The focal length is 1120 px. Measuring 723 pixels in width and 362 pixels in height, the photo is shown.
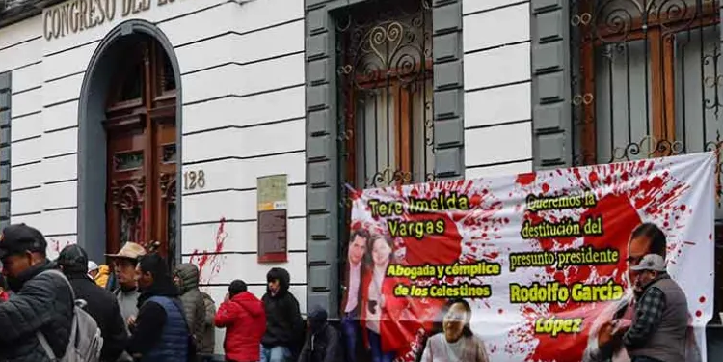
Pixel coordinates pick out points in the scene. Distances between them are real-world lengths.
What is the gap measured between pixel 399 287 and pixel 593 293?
2292 mm

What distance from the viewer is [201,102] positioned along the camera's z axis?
1366 centimetres

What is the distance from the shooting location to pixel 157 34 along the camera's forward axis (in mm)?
14345

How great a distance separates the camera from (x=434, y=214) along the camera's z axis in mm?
11308

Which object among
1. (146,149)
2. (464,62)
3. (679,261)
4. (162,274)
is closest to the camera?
(162,274)

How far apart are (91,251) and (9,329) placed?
9.47m

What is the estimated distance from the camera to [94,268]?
1227 centimetres

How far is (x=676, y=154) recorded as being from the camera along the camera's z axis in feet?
32.8

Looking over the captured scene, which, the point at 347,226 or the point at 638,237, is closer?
the point at 638,237

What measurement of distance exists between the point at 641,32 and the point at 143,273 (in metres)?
5.20

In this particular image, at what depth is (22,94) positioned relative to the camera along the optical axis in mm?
16959

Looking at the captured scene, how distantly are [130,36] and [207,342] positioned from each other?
14.7ft

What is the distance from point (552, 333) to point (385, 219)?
2.38 metres

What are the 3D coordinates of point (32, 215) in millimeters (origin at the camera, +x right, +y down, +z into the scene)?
(-4892, 513, 16553)

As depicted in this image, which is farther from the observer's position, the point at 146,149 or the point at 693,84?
the point at 146,149

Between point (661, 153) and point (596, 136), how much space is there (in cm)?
75

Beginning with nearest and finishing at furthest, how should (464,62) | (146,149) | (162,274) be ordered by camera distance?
(162,274)
(464,62)
(146,149)

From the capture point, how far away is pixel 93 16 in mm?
15300

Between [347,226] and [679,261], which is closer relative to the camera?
[679,261]

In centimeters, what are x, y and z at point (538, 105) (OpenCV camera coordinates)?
(166, -70, 1068)

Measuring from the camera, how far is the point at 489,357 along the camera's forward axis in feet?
35.0

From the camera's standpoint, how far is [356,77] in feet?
41.8

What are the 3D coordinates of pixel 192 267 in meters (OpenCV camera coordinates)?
(-1.78, 0.91, 11.79)
